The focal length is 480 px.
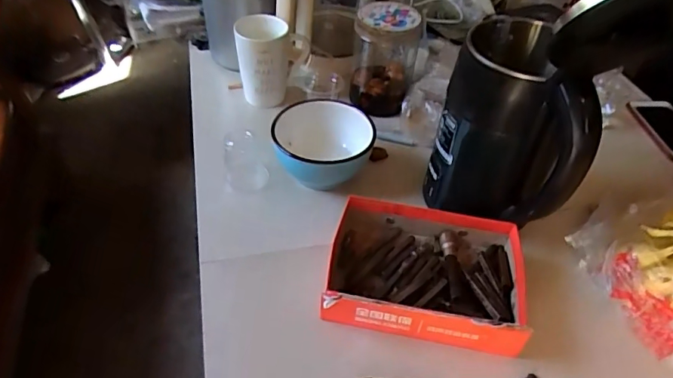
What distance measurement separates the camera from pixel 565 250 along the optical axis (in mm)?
617

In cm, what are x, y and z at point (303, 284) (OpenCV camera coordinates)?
(-4.0, 11.4, 57.2)

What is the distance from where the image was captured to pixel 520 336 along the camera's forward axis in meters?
0.475

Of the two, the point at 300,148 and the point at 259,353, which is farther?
the point at 300,148

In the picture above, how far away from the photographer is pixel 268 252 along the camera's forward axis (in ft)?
1.961

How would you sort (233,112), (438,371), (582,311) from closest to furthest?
(438,371)
(582,311)
(233,112)

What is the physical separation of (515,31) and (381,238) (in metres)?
0.287

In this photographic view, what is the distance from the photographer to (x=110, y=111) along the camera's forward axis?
4.860ft

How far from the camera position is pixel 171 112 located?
1.507 meters

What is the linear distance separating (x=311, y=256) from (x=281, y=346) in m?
0.116

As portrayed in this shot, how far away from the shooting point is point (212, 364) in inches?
20.21

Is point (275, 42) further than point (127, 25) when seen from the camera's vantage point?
No

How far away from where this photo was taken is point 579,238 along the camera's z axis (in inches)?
23.41

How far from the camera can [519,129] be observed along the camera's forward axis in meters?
0.517

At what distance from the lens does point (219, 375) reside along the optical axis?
0.505m

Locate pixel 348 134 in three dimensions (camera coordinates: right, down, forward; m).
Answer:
(0.017, -0.077, 0.695)

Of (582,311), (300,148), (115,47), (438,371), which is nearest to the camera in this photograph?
(438,371)

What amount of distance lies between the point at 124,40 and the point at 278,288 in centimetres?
146.4

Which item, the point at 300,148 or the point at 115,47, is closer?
the point at 300,148

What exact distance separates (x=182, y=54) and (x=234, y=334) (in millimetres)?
1356

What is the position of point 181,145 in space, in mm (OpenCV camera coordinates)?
(-433, -119, 1345)

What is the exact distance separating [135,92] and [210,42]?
764mm

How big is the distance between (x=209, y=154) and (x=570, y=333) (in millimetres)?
521
